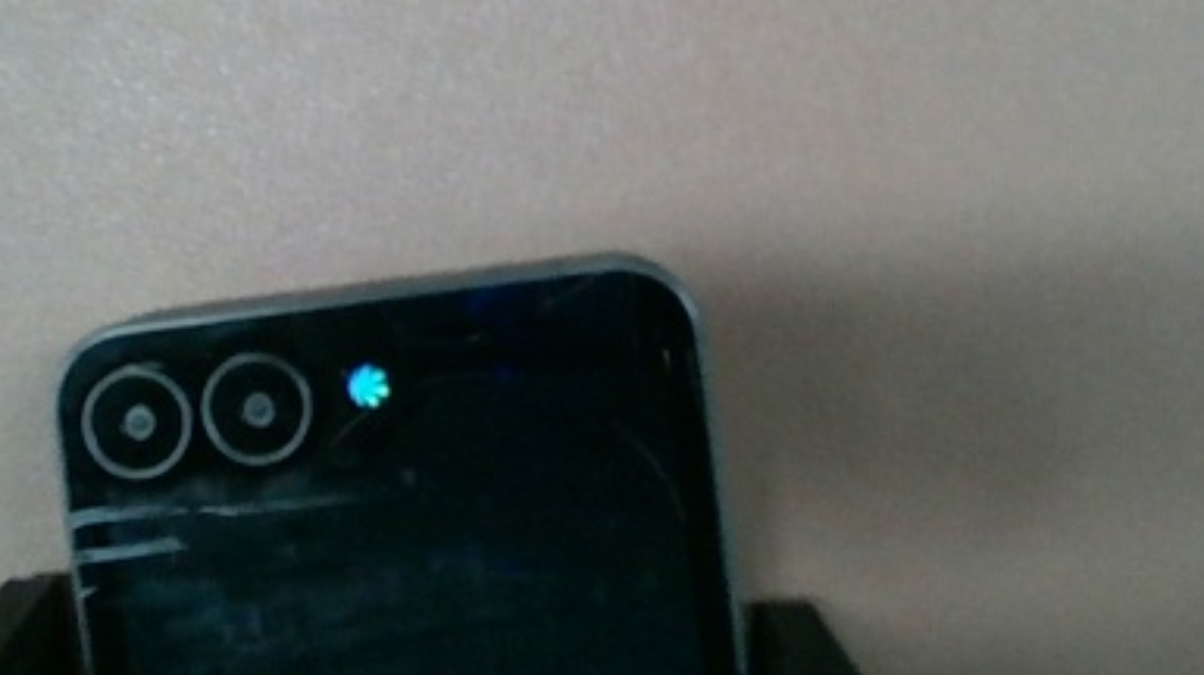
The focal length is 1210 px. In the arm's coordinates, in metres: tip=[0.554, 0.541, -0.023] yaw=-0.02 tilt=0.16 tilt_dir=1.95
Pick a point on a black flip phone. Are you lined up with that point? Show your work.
Black flip phone: at (401, 610)
Going straight down, the gripper lands at: (422, 619)
Gap right in the image ~ 0.002 m
Gap up in the image ~ 0.011 m
Image right, in the arm's axes = (cos(yaw), sin(yaw)) = (cos(-0.02), sin(-0.02)) = (1.000, -0.020)
Image up, in the arm's axes = (-sin(yaw), cos(yaw)) = (0.020, 1.000)
Move = gap right * image right + gap up * image up = 0.002 * (1.000, -0.020) + 0.011 * (0.020, 1.000) = (0.002, 0.011) m
New position = tip + move = (0.554, 0.541) + (0.002, 0.011) = (0.556, 0.552) m
Distance to move = sqrt(0.002**2 + 0.011**2) = 0.011 m
Lined up (within 0.02 m)? 0.011 < 0.02, so yes
